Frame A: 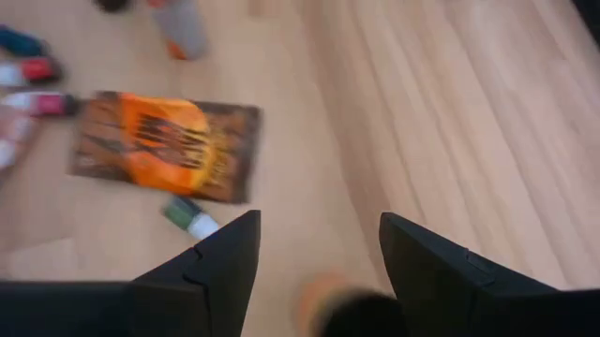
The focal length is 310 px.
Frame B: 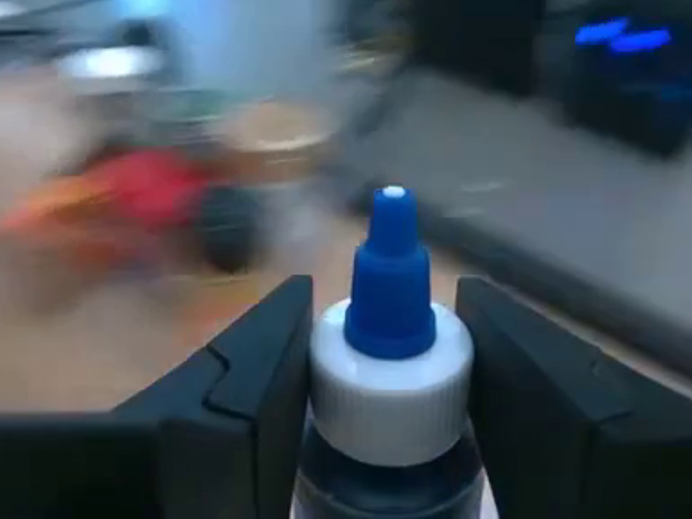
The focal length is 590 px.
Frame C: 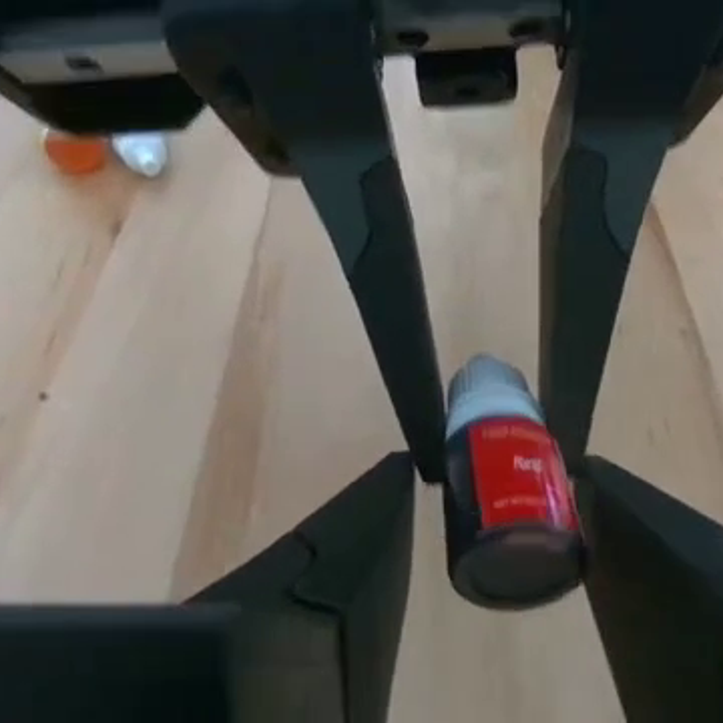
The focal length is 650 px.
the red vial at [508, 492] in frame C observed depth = 8.8 cm
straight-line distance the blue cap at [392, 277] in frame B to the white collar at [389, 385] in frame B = 1.6 cm
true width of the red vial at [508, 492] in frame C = 1.8 cm
